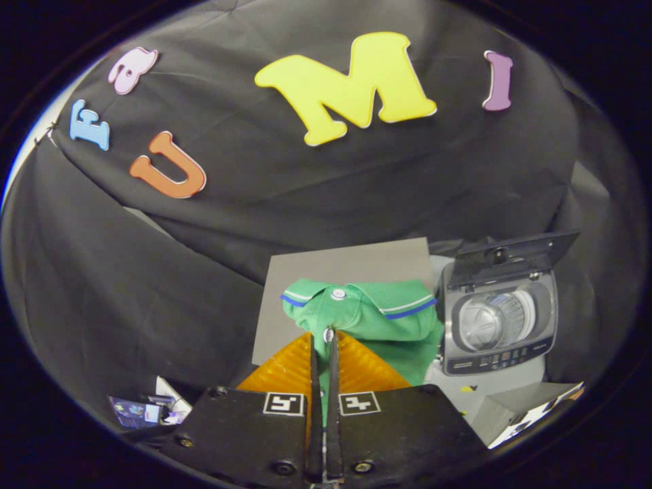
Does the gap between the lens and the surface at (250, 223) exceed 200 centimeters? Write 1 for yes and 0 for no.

0

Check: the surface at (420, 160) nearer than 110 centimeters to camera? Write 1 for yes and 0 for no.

1

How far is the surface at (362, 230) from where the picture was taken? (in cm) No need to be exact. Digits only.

95

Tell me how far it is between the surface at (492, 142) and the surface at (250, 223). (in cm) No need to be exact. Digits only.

98

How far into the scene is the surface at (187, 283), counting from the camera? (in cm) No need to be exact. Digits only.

90

